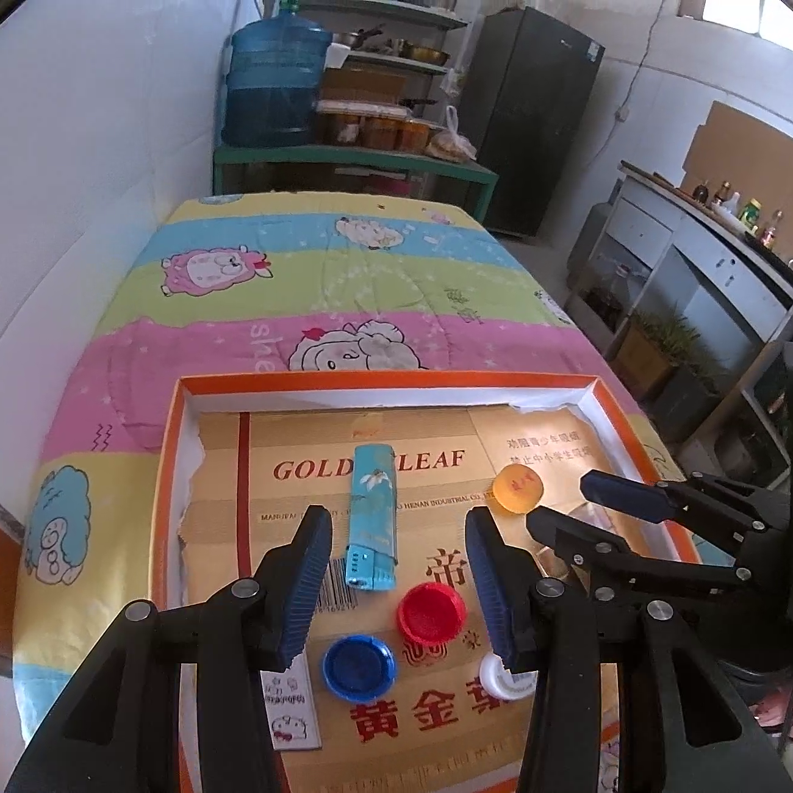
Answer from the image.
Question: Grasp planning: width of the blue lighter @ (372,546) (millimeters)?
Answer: 21mm.

